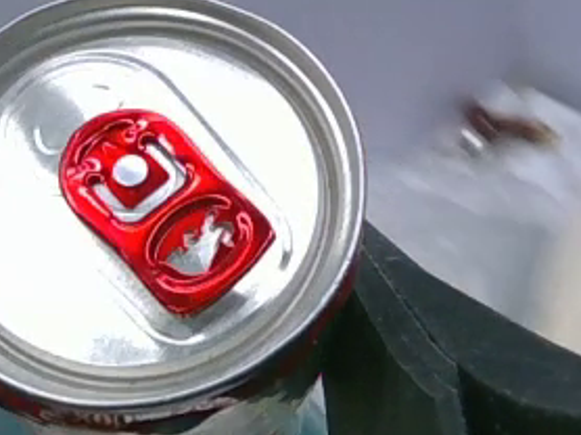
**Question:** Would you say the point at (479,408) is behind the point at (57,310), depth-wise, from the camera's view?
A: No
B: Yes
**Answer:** A

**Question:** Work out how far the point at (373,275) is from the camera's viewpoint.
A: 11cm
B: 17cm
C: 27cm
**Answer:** A

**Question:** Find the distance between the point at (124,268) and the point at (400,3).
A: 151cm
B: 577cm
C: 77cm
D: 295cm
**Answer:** C

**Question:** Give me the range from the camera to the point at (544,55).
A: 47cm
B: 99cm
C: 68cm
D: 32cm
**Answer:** B

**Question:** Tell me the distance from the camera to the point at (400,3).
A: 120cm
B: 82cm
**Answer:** B

